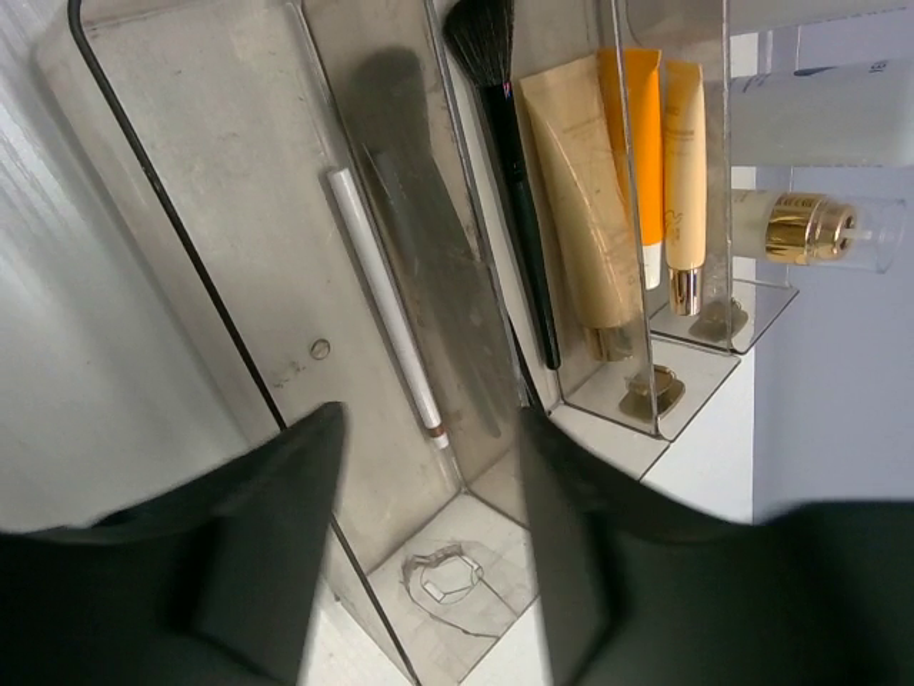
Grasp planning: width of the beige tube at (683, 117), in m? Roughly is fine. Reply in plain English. The true width of the beige tube at (683, 117) is 0.02 m.
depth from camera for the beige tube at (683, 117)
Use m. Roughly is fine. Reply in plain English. The range from the camera to the beige tube at (683, 117) is 0.24 m.
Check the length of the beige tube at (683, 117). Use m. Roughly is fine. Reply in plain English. Measured along its longest side, the beige tube at (683, 117) is about 0.12 m.
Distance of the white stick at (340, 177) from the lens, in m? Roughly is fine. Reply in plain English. The scene depth at the white stick at (340, 177) is 0.19 m.
